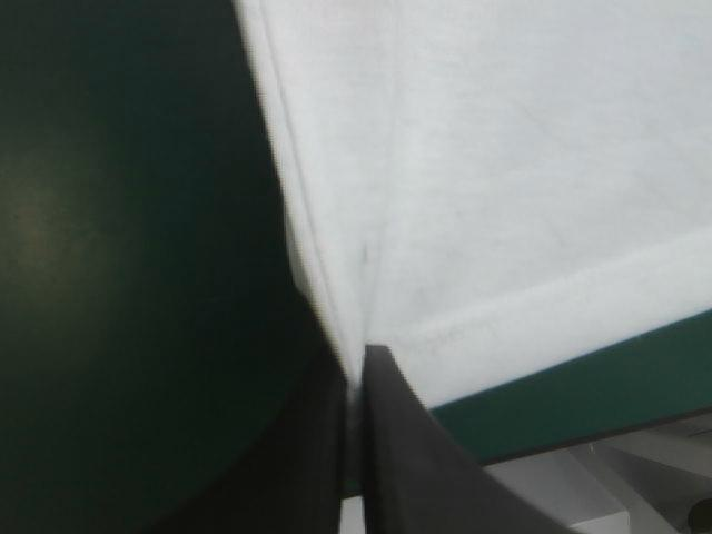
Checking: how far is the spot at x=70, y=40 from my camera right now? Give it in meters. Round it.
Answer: 0.14
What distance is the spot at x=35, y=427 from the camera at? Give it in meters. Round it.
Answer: 0.15
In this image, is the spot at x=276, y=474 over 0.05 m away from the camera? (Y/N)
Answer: Y
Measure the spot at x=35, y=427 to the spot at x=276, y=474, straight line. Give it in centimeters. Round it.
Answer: 12
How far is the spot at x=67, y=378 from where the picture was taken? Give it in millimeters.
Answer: 153
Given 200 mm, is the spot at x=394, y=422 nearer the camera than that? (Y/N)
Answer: Y
